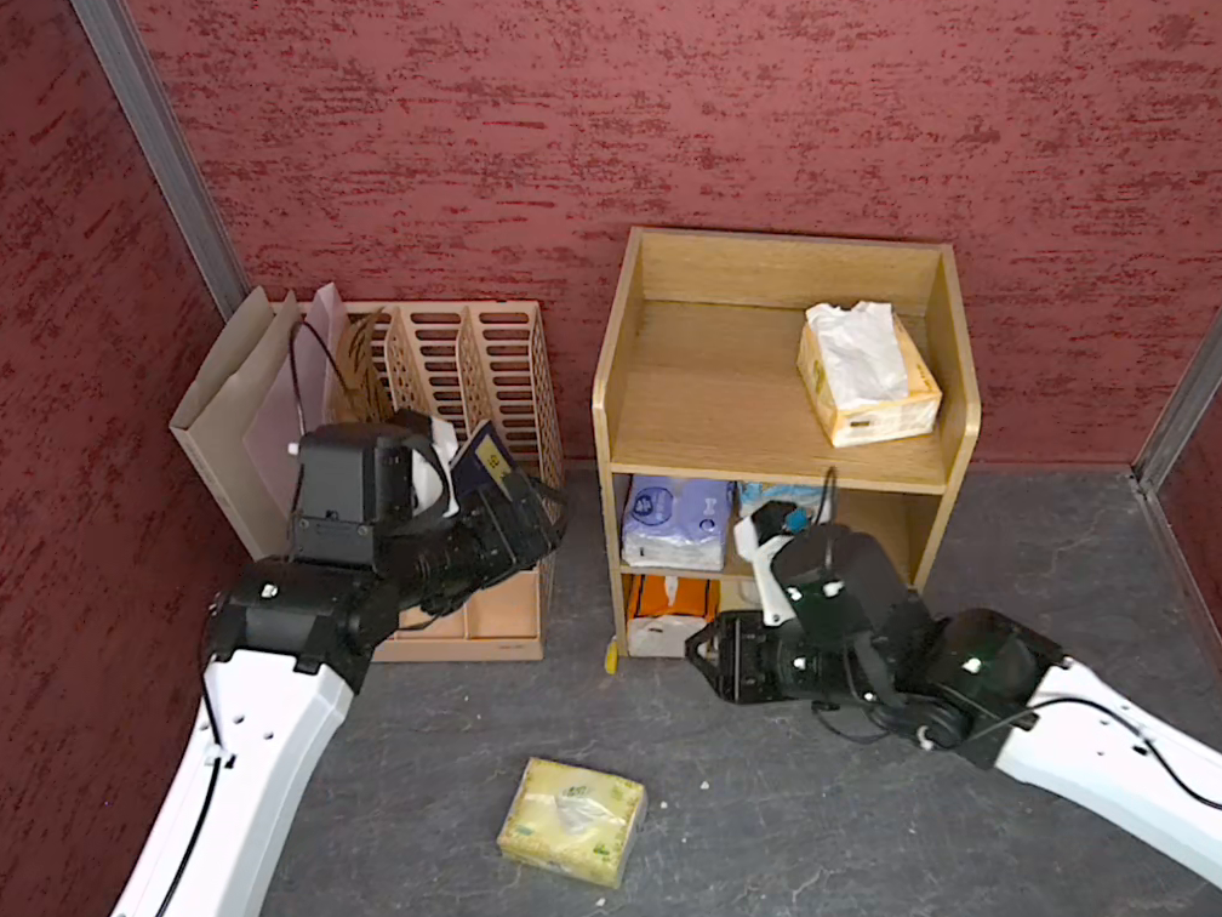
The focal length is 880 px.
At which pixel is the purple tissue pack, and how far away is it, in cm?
(668, 522), 86.9 cm
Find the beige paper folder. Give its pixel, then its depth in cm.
(249, 366), 89.9 cm
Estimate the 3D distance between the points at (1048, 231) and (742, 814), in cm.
72.9
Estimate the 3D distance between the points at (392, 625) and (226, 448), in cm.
43.7
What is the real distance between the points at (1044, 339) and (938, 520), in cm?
42.8
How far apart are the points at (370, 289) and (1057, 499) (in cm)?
94.3
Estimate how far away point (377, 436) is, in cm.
54.6
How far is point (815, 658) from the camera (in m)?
0.589
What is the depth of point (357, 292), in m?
1.058
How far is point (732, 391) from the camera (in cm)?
85.4
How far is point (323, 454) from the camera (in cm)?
51.8
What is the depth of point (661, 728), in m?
0.980
